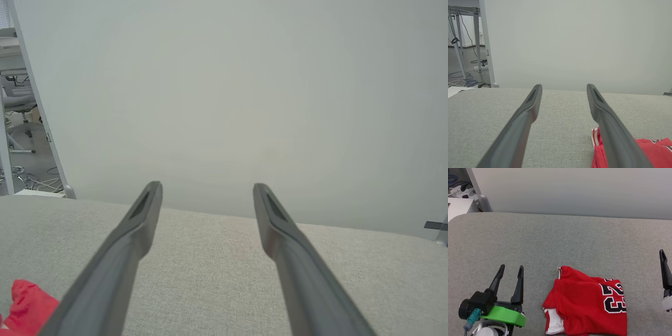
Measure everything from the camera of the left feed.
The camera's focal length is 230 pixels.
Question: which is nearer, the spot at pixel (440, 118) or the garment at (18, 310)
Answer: the garment at (18, 310)

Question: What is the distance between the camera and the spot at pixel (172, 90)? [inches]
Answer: approximately 23.4in

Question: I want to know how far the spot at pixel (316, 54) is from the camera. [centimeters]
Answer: approximately 49.5cm

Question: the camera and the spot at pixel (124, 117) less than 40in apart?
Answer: yep

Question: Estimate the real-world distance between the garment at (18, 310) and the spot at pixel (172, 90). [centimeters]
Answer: approximately 53.1cm

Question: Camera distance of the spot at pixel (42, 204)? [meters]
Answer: approximately 0.500m

